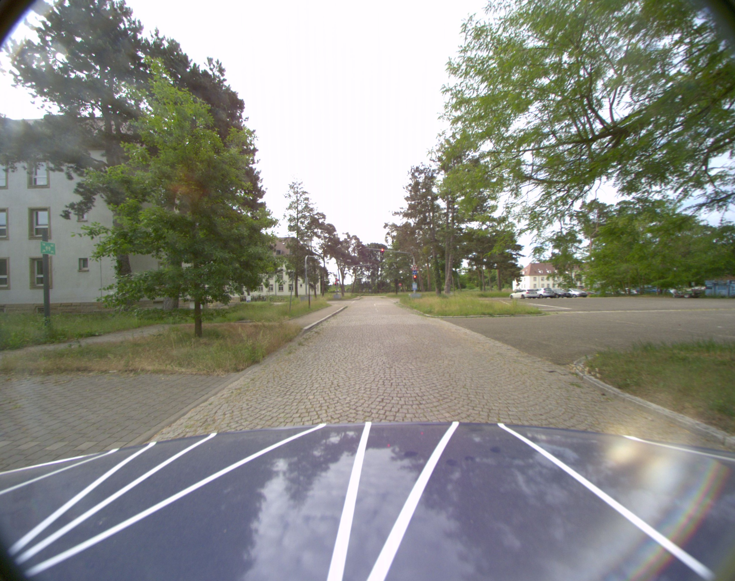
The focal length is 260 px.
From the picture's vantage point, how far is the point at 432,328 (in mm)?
11500

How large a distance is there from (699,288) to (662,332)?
30302mm

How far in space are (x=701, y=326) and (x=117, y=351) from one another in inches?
814

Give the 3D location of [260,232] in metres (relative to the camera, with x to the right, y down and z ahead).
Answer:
(-3.43, -1.92, 8.15)

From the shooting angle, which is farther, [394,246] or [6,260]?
[394,246]

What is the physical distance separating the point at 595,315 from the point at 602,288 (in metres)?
27.1

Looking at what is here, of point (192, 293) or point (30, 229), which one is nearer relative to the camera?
point (192, 293)

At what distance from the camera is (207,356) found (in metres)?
5.95

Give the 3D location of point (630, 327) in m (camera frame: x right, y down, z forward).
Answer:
(10.63, 1.39, 10.50)

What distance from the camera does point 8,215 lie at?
1786 centimetres

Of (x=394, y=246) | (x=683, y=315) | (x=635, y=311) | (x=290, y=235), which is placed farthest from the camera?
(x=394, y=246)

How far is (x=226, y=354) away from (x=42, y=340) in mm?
7085

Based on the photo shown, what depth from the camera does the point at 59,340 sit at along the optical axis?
852cm

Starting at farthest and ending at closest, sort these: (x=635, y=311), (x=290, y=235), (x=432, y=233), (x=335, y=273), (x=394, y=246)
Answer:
1. (x=394, y=246)
2. (x=335, y=273)
3. (x=290, y=235)
4. (x=432, y=233)
5. (x=635, y=311)

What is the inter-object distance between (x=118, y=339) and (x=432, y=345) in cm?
1112

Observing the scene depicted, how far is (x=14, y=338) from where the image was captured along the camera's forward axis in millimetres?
7341

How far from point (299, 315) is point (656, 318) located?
1911 centimetres

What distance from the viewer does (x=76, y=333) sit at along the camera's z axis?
9.25 m

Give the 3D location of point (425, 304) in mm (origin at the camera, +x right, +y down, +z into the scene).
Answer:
(4228, 836, 19282)

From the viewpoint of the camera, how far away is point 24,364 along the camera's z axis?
5.60 m

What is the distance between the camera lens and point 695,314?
47.8 feet

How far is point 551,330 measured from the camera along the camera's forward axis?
10069 millimetres

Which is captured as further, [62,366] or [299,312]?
[299,312]
